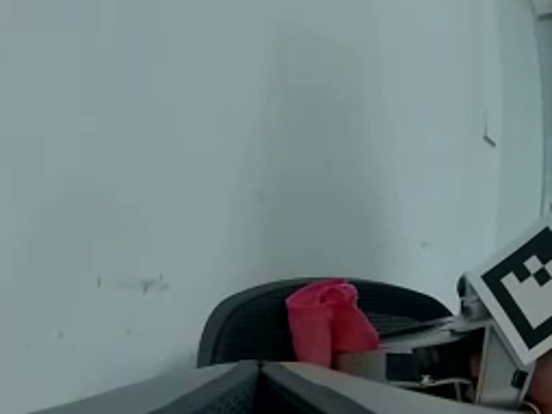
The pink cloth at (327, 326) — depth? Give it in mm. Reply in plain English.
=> Measured from the camera, the pink cloth at (327, 326) is 236 millimetres away.
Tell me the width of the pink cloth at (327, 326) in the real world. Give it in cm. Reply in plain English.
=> The estimated width of the pink cloth at (327, 326) is 5.3 centimetres.
